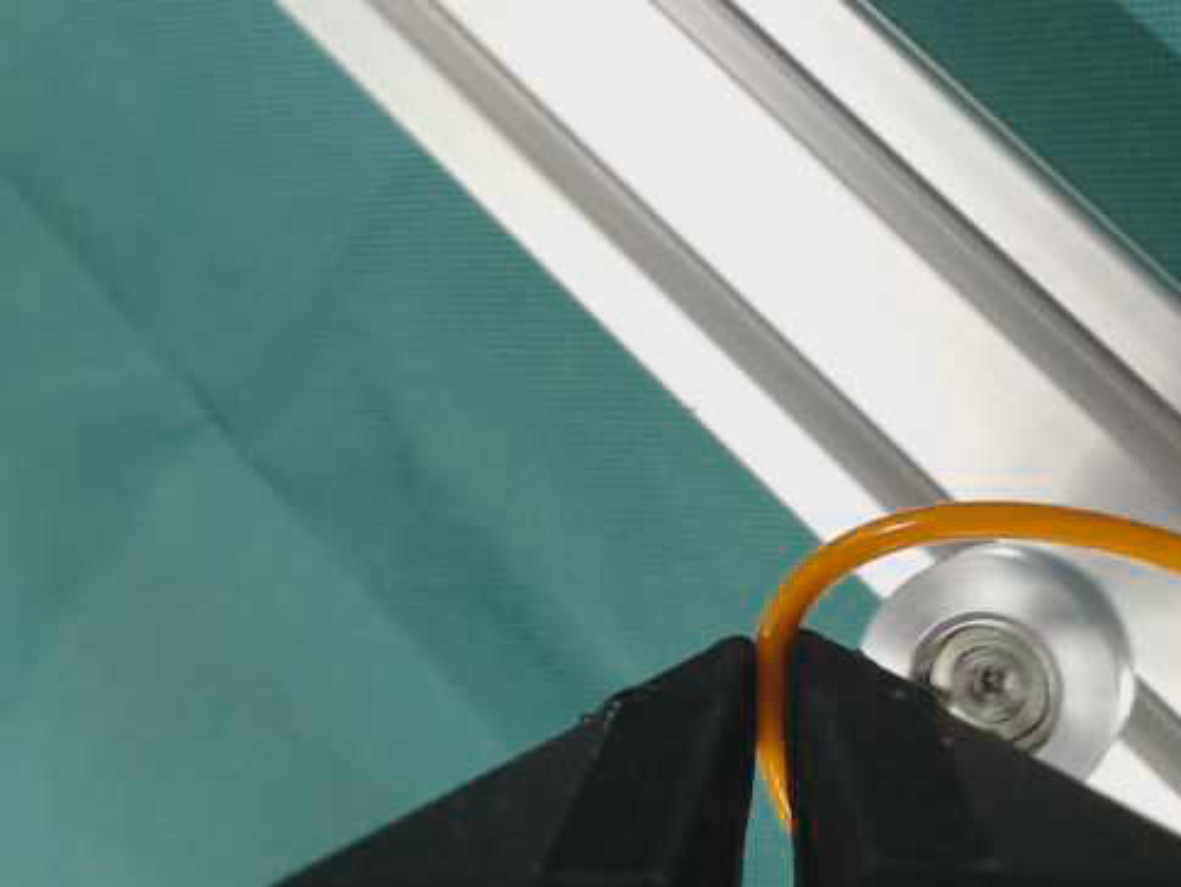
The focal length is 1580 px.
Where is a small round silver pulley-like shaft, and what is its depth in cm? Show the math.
Pixel: (1009, 632)
Endpoints: (916, 575), (1127, 715)
Span in the image = √((1127 − 916)² + (715 − 575)²) = 253 px
Actual span ≈ 2.9 cm
Depth = focal length × actual span / span in the image = 1580 × 2.9 / 253 = 18.1 cm
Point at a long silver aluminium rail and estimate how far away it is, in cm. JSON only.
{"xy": [863, 286], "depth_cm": 22.6}
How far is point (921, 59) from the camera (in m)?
0.220
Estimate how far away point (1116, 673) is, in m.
0.182
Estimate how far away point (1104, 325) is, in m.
0.215
